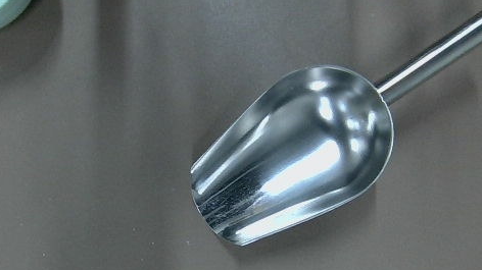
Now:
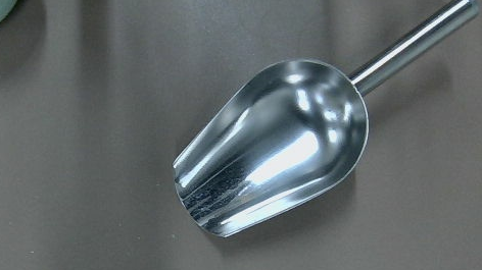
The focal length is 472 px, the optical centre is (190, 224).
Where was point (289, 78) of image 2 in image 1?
[312, 85]
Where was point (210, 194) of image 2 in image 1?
[227, 201]
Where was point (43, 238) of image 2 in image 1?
[54, 241]
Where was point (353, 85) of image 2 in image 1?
[379, 93]
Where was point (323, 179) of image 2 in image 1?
[344, 190]
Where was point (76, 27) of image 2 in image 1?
[92, 25]
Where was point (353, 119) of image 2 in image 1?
[377, 129]
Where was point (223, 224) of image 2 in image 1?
[239, 232]
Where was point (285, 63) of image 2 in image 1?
[308, 70]
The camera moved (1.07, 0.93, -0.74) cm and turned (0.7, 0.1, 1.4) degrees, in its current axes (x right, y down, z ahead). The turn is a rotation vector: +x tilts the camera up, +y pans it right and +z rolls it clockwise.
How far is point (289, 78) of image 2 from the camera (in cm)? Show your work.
Same point in image 1: (312, 85)
Lens distortion: small
With the camera's turn undone = (312, 85) rotated by (-0.7, -0.1, -1.4) degrees = (307, 88)
Shift in x = 307 − 289 = 18 px
Pixels from centre = 307 − 190 = 117 px
Depth = (focal length × move right − pixels from centre × move ahead) / shift = (472 × 1.07 − 117 × (-0.74)) / 18 = (505.04 − (-86.58)) / 18 = 591.62 / 18 = 32.9 cm
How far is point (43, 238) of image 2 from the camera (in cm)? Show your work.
Same point in image 1: (54, 241)
Lens distortion: small
With the camera's turn undone = (54, 241) rotated by (-0.7, -0.1, -1.4) degrees = (54, 250)
Shift in y = 250 − 238 = 12 px
Pixels from centre = 250 − 224 = 26 px
Depth = (focal length × move down − pixels from centre × move ahead) / shift = (472 × 0.93 − 26 × (-0.74)) / 12 = (438.96 − (-19.24)) / 12 = 458.2 / 12 = 38.2 cm
